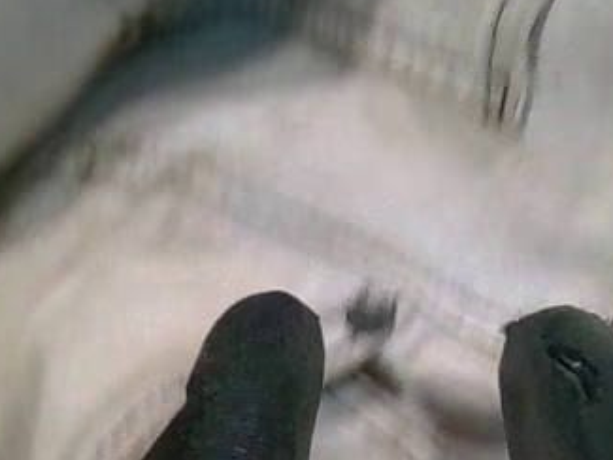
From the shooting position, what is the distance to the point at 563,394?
0.074m

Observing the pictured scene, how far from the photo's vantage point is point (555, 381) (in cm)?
7.7

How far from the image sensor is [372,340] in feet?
0.411

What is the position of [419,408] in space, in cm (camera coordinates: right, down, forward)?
(1.8, 2.9, 12.0)

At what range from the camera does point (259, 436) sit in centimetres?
6.8

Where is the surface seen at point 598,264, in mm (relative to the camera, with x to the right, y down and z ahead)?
(46, 6, 120)

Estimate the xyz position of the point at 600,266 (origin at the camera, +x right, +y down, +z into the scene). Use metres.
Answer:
(0.047, 0.006, 0.119)

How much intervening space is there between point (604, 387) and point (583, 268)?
0.164 feet

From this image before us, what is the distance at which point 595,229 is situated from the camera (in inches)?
4.81

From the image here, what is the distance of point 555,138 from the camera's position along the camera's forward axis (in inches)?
5.16

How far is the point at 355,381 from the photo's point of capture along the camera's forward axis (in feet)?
0.396

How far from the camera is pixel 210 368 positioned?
0.261 feet

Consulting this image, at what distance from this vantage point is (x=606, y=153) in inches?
4.92
